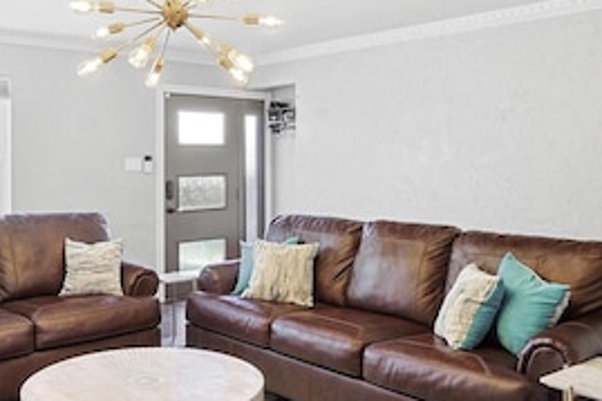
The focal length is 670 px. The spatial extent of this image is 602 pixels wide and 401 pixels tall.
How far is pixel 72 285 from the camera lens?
14.1 feet

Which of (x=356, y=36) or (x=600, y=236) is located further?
(x=356, y=36)

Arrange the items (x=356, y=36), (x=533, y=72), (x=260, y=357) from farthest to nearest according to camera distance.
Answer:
(x=356, y=36) > (x=533, y=72) > (x=260, y=357)

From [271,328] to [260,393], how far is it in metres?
1.14

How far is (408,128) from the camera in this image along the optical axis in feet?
18.0

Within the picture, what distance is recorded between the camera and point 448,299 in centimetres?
348

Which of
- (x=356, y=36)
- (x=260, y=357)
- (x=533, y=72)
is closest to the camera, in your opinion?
(x=260, y=357)

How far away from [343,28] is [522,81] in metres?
1.45

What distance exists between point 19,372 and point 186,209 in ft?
10.2

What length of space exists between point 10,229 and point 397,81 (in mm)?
3207

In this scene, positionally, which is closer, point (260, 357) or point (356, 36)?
point (260, 357)

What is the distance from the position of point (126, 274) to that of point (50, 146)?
68.6 inches

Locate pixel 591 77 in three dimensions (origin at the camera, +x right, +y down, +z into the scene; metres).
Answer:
(1.85, -0.80, 4.44)

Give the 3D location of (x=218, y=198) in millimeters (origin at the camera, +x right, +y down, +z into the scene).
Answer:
(-864, -35, 6801)

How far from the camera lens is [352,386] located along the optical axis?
133 inches

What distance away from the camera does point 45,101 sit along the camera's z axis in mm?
5480

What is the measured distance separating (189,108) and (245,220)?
136 centimetres

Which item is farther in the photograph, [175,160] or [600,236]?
[175,160]

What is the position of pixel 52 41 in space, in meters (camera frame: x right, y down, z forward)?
(-2.10, -1.34, 5.41)

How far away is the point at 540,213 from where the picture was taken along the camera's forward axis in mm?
4745

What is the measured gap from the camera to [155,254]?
6.33 metres

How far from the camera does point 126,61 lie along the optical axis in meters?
5.90

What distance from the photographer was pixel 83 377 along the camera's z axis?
2.77 meters
